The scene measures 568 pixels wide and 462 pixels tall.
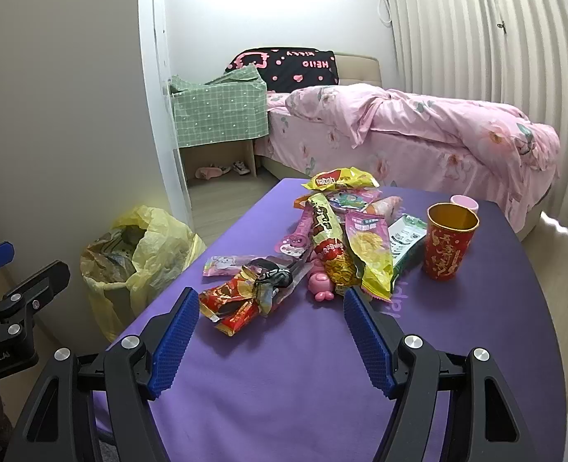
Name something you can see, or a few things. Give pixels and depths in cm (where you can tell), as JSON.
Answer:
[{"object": "pink cup", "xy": [465, 203]}, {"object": "yellow bag", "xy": [134, 262], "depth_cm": 33.1}, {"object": "purple table", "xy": [292, 382], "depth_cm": 20.2}]

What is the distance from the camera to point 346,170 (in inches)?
16.82

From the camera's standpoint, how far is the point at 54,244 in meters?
0.402

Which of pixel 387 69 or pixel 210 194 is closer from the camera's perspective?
pixel 210 194

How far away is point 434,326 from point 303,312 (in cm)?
15.0

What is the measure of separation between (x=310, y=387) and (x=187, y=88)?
1976 mm

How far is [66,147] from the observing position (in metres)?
0.338

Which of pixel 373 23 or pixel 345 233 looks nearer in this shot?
pixel 345 233

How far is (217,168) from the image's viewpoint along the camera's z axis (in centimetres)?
214.9

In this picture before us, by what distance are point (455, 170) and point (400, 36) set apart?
271.8cm

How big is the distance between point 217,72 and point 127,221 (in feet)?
6.396

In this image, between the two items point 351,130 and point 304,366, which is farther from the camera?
point 351,130

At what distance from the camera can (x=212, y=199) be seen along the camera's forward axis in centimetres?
178.0

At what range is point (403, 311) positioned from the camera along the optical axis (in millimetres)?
254

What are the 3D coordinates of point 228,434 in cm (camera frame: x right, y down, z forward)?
(-4.3, 16.9, 15.7)

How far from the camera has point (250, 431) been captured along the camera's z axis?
16.1cm

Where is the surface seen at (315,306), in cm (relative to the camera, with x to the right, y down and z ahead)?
(3.7, 8.5, 27.8)

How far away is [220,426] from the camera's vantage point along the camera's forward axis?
164 millimetres
